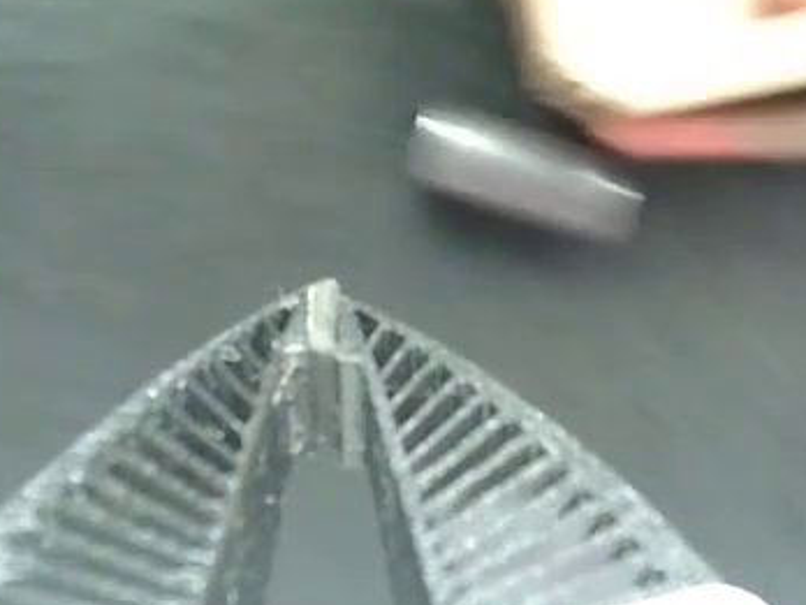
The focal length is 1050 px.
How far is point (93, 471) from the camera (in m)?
0.09
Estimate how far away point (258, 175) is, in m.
0.19
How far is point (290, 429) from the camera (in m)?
0.11
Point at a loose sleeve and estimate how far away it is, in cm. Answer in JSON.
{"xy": [522, 170], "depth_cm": 18.9}
